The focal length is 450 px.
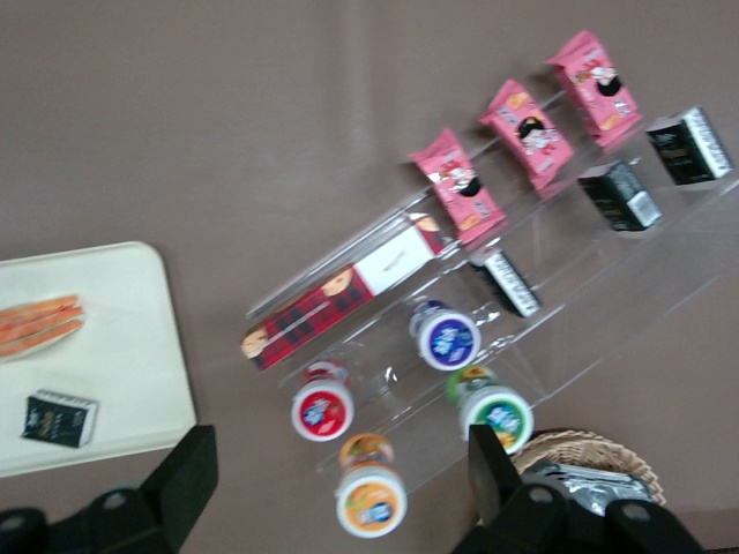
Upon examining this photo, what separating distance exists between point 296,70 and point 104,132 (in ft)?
0.795

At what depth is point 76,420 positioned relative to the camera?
0.538 metres

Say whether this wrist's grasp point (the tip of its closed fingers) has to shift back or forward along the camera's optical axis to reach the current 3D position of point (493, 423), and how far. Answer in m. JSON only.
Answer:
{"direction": "forward", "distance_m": 0.205}

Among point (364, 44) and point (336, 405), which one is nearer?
point (336, 405)

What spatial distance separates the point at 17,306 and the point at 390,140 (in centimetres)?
50.6

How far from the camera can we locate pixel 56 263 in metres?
0.543

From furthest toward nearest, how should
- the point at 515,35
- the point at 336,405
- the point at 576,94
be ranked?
the point at 515,35 > the point at 576,94 > the point at 336,405

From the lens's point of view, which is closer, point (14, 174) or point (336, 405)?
point (336, 405)

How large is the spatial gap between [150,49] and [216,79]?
83mm

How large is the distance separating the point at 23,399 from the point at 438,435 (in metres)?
0.535

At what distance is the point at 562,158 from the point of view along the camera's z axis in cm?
50.6

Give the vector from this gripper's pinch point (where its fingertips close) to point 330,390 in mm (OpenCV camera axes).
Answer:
(-31, 51, 256)

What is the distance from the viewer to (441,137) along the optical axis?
20.00 inches

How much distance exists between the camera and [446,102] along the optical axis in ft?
1.816

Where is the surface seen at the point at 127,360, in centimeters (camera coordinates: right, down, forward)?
(-31.4, 10.6, 56.2)

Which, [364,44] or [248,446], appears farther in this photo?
[248,446]

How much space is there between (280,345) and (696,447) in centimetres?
61.0

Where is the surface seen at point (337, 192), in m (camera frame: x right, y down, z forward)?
(-0.046, -0.107, 0.557)

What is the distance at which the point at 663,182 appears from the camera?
0.577 meters

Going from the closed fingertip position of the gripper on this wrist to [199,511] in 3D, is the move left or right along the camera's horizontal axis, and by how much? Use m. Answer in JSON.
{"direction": "left", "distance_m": 0.039}

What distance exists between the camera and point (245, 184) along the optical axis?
549 mm

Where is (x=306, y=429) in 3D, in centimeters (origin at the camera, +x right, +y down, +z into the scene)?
(-6.3, 14.2, 41.3)

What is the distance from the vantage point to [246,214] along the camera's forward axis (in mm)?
553

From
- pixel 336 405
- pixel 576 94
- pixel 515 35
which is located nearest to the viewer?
pixel 336 405

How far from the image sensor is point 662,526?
0.086 metres

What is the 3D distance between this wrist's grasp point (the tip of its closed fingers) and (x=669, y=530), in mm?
97

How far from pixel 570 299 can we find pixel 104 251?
0.597 metres
